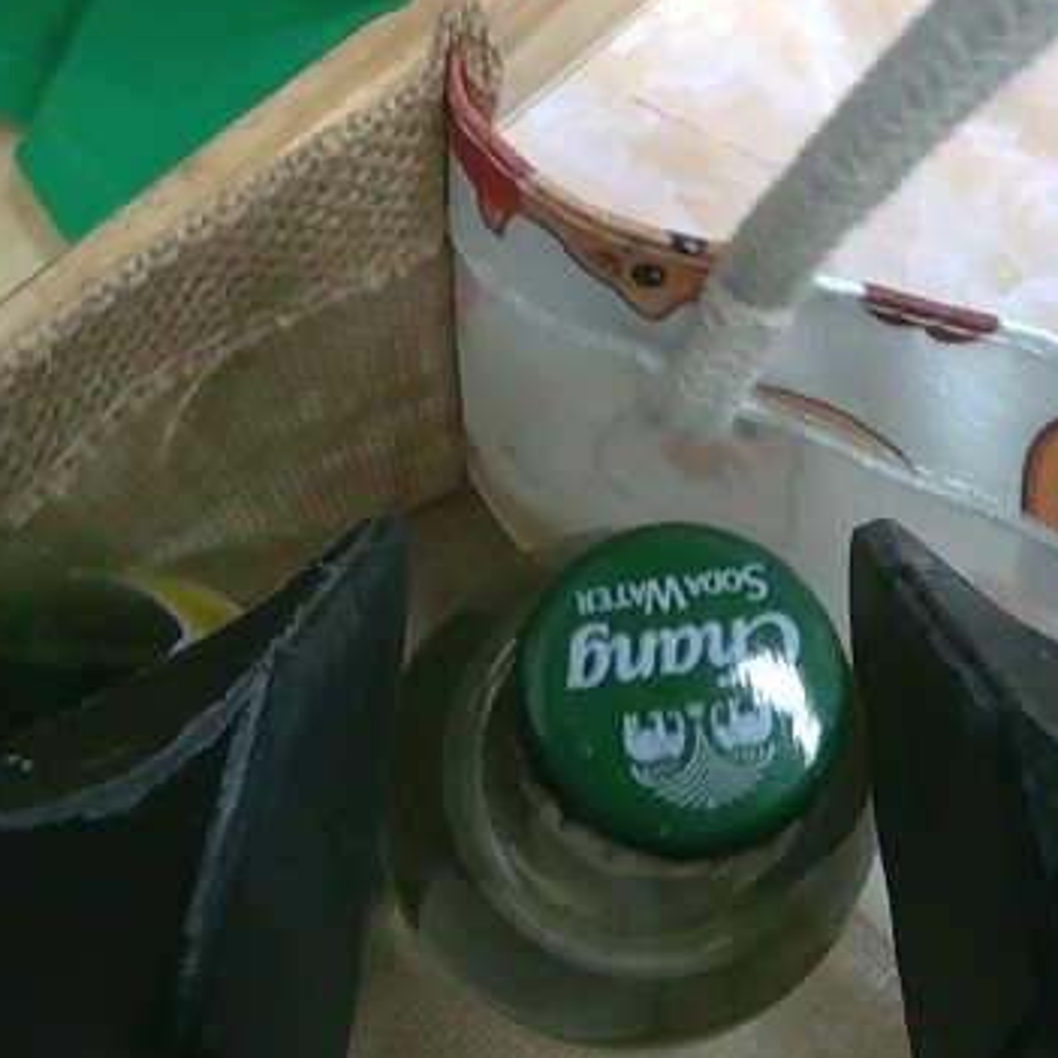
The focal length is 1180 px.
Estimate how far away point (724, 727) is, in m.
0.096
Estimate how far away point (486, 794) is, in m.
0.114
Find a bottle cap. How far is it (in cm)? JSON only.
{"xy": [682, 667], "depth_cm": 9.7}
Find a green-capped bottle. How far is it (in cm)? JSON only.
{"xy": [628, 827], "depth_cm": 9.5}
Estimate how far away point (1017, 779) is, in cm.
8.2
